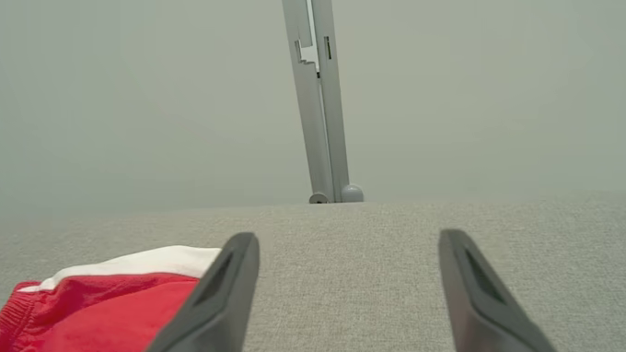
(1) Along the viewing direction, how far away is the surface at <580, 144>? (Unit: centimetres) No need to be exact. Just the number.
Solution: 72
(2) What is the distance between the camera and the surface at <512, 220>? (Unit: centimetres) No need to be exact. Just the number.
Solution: 41
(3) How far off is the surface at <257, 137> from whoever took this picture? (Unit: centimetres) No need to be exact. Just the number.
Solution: 81
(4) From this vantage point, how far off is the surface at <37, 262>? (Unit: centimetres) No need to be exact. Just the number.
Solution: 45
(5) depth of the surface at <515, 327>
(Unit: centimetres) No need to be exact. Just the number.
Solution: 8
